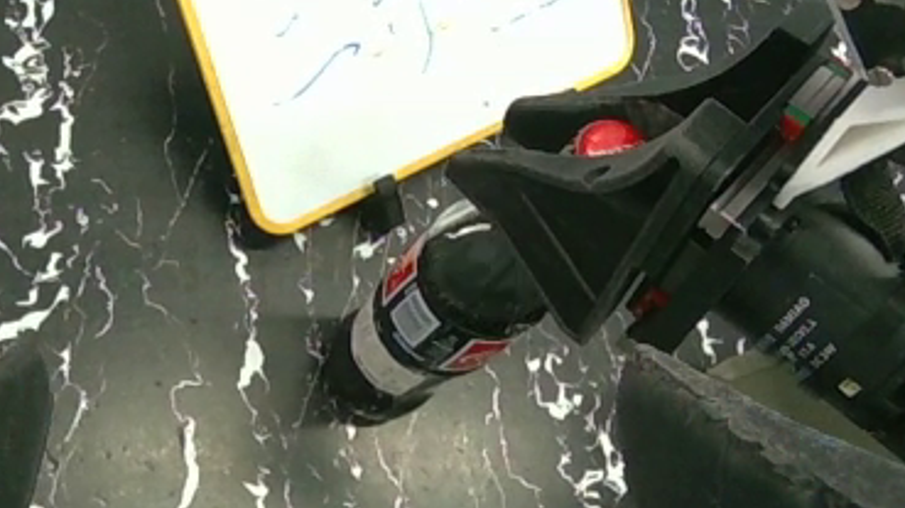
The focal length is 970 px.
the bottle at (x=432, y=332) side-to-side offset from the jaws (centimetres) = right by 3.9
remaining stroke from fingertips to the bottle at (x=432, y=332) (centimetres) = 14.6
